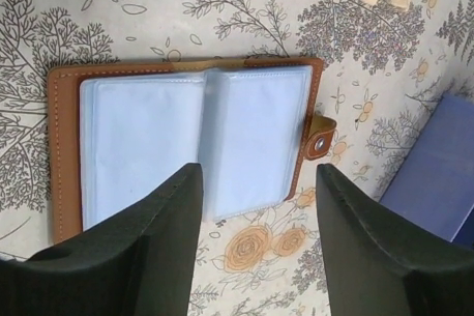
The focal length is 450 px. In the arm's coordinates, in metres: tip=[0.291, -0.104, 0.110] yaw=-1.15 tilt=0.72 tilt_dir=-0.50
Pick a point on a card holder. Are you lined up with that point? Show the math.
Card holder: at (241, 142)
Spot straight below the gripper: (157, 81)
Error right in the picture ≈ 0.045 m
Error up in the picture ≈ -0.049 m
Picture right, in the arm's axes = (cos(yaw), sin(yaw)) = (cos(-1.15), sin(-1.15)) = (0.408, -0.913)
Picture up, in the arm's axes = (-sin(yaw), cos(yaw)) = (0.913, 0.408)
Move = error right × picture right + error up × picture up = 0.045 × (0.408, -0.913) + (-0.049) × (0.913, 0.408) = (-0.026, -0.061) m
New position = tip + move = (0.291, -0.104) + (-0.026, -0.061) = (0.265, -0.165) m
Length of the move = √((-0.026)² + (-0.061)²) = 0.066 m
Lined up (within 0.02 m)? 0.066 ≥ 0.02, so no
